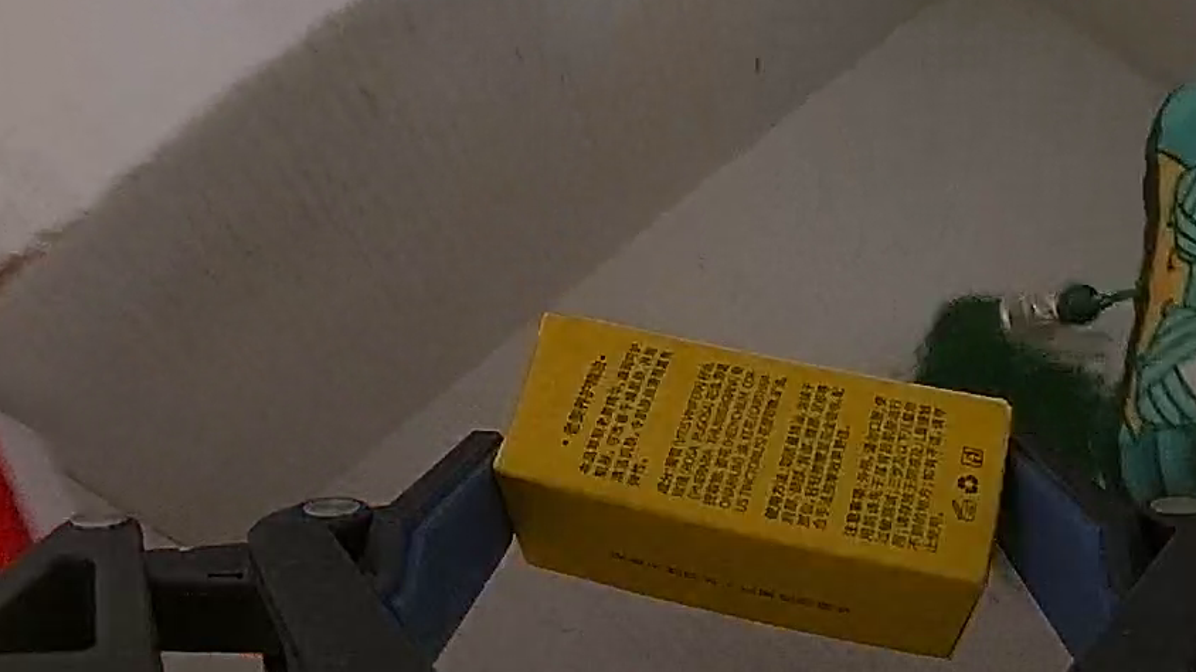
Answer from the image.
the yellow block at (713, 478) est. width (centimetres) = 4
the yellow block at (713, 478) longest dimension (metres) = 0.06
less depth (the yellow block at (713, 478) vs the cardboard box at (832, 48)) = yellow block
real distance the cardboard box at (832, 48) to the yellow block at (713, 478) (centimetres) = 17
